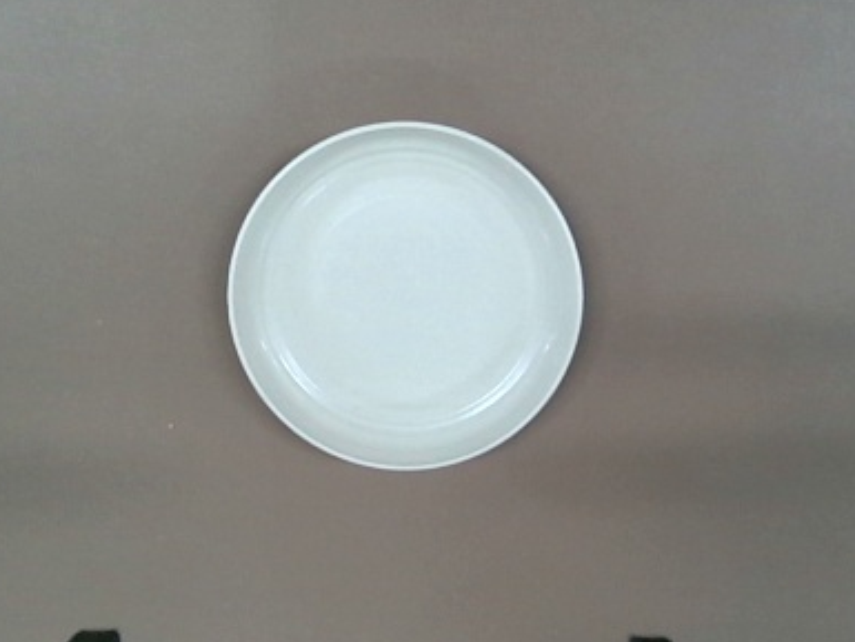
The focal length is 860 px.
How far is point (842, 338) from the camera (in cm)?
51.2
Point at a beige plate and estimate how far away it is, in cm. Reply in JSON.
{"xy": [405, 298], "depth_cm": 49.9}
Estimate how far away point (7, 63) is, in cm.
47.1
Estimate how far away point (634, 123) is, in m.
0.483
